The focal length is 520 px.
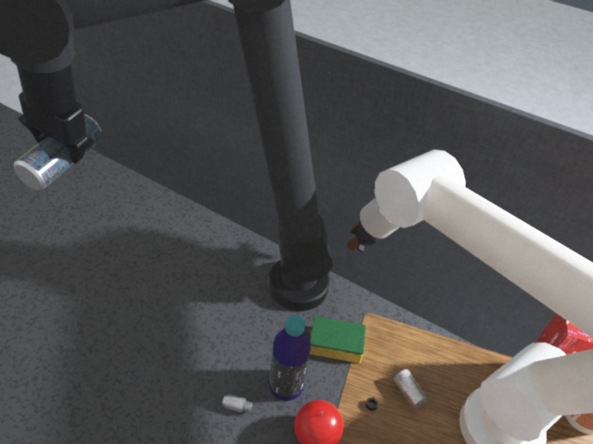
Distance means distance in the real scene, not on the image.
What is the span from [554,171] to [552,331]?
354 mm

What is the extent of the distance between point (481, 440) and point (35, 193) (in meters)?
1.084

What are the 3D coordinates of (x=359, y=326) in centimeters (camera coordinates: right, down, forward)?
(12.1, 20.1, 99.0)

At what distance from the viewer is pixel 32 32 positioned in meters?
0.570

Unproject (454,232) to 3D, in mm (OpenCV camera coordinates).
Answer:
(245, 16, 799)

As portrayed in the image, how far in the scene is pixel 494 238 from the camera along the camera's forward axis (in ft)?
2.430

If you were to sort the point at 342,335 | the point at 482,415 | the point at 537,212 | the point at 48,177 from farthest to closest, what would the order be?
the point at 537,212, the point at 342,335, the point at 482,415, the point at 48,177

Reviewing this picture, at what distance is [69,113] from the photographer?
709 millimetres

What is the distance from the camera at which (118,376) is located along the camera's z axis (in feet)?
2.997

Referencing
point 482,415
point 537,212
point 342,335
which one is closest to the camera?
point 482,415

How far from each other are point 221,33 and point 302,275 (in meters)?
0.697

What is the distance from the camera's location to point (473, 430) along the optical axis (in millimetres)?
859

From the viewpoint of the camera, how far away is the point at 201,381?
921 millimetres

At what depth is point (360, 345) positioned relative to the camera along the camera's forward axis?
0.959m

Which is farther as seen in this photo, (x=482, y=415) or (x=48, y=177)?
(x=482, y=415)

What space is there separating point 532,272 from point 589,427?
404mm

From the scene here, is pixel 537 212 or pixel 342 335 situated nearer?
pixel 342 335

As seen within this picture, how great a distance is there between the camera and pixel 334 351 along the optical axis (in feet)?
3.135

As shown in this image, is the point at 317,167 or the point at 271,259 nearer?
the point at 271,259

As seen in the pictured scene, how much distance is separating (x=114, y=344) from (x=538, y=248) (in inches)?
29.11

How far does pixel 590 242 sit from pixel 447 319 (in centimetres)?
47.6

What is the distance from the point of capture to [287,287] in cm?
104.6

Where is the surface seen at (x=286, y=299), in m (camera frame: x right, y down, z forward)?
(-0.020, 0.155, 1.028)
